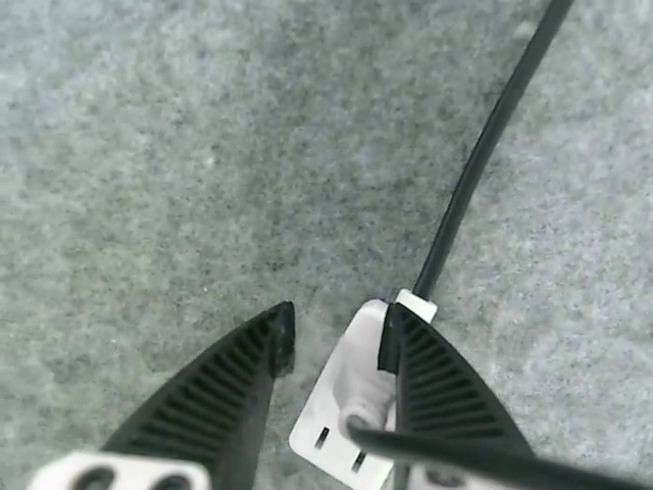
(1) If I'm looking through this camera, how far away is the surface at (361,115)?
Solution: Approx. 13.5 cm
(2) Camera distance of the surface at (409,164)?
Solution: Approx. 13.9 cm
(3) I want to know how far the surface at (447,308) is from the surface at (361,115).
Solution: Approx. 6.7 cm
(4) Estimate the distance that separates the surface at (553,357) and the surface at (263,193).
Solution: Approx. 11.0 cm
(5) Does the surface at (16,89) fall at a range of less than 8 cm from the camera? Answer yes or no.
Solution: No
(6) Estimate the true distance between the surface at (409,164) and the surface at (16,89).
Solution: Approx. 11.4 cm
